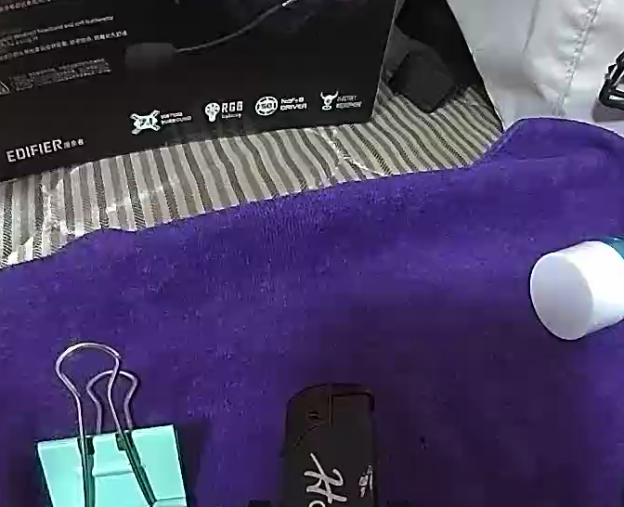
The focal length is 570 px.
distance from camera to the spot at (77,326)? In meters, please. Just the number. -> 0.178
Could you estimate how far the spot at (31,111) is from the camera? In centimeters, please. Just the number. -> 24.2
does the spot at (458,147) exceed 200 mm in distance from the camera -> Yes
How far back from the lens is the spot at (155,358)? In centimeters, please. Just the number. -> 18.8
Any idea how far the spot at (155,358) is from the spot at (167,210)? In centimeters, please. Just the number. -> 8.5
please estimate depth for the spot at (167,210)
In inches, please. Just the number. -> 9.9
